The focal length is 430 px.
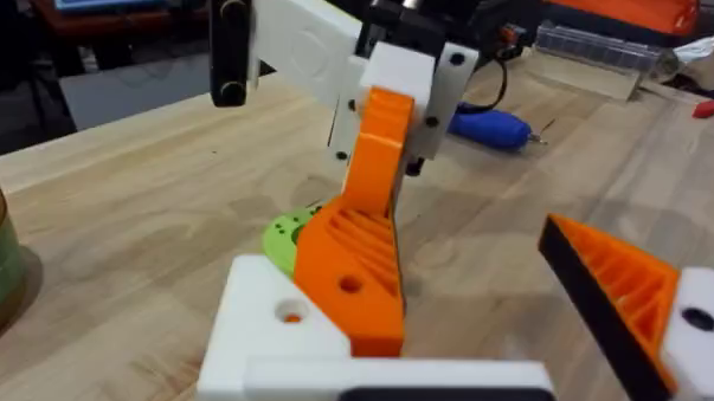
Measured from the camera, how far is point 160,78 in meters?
1.489

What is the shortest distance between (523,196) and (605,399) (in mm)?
245

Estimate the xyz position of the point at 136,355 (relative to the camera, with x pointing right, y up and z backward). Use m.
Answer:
(-0.162, -0.114, -0.311)

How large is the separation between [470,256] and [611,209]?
20.2 cm

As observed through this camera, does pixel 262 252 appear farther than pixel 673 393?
Yes

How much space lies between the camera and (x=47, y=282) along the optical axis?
358 mm

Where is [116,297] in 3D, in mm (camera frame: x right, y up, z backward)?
(-199, -81, -351)

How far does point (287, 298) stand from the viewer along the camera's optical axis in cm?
11.4

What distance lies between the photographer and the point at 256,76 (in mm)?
347

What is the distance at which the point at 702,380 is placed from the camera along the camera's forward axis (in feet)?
0.317

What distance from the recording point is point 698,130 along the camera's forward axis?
2.247 feet

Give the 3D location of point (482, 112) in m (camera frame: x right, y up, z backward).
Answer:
(0.169, 0.118, -0.587)

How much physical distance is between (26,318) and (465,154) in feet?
1.635

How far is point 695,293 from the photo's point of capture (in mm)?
120

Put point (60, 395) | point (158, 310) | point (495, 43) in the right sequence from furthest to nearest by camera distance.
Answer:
point (495, 43) → point (158, 310) → point (60, 395)

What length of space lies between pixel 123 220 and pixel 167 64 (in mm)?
1238

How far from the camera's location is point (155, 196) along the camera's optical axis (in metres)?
0.459

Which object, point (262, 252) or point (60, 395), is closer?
point (60, 395)

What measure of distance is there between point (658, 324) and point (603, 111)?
2.329ft

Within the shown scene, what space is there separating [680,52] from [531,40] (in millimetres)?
817

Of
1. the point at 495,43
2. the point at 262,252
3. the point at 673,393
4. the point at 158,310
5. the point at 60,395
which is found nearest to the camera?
the point at 673,393

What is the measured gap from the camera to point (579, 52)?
2.499 feet
